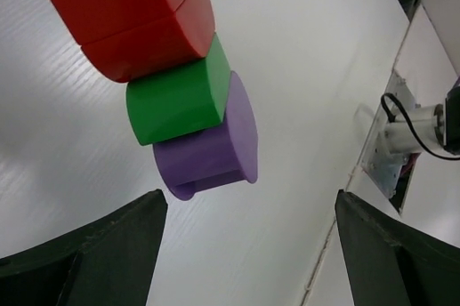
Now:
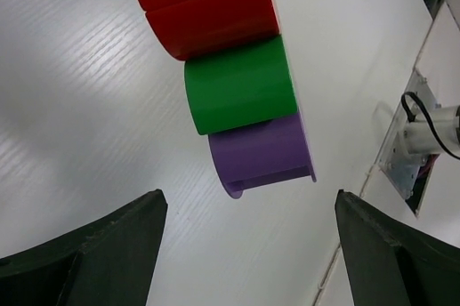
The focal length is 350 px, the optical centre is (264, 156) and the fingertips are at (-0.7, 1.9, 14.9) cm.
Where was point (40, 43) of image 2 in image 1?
[16, 55]
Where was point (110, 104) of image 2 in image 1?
[89, 114]
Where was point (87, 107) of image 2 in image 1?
[66, 117]
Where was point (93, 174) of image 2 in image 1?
[74, 185]
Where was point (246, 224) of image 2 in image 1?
[229, 229]
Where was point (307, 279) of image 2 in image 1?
[294, 281]
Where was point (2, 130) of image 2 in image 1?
out of view
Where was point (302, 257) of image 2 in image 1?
[287, 260]
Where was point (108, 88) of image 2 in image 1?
[86, 98]
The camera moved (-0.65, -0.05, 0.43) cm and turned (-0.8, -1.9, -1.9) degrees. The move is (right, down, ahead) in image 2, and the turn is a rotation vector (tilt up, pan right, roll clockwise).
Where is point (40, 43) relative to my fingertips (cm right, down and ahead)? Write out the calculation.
Match in image 1: (16, 55)
Lens distortion: small
Corrected for the turn = (16, 55) rotated by (0.8, 1.9, 1.9) degrees = (36, 44)
Disparity in x = 36 − 40 = -4 px, too small to triangulate
Depth ≈ 23.7 cm
Right of the camera ≈ -15.4 cm
Down from the camera ≈ -7.8 cm
From the fingertips = (right, down, depth) − fingertips = (-15.4, -7.8, 23.7) − (-0.7, 1.9, 14.9) = (-14.7, -9.7, 8.8) cm
Between the fingers? no
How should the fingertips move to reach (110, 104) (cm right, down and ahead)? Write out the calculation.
Match in image 1: (89, 114)
Lens distortion: small
Corrected for the turn = (89, 114) rotated by (0.8, 1.9, 1.9) degrees = (105, 104)
Disparity in x = 105 − 110 = -5 px, too small to triangulate
Depth ≈ 26.3 cm
Right of the camera = (x − centre x) × depth ÷ focal length = (110 − 264) × 26.3 ÷ 350 = -11.6 cm
Down from the camera = (y − centre y) × depth ÷ focal length = (104 − 156) × 26.3 ÷ 350 = -3.9 cm
From the fingertips = (right, down, depth) − fingertips = (-11.6, -3.9, 26.3) − (-0.7, 1.9, 14.9) = (-10.9, -5.8, 11.4) cm
Between the fingers? no
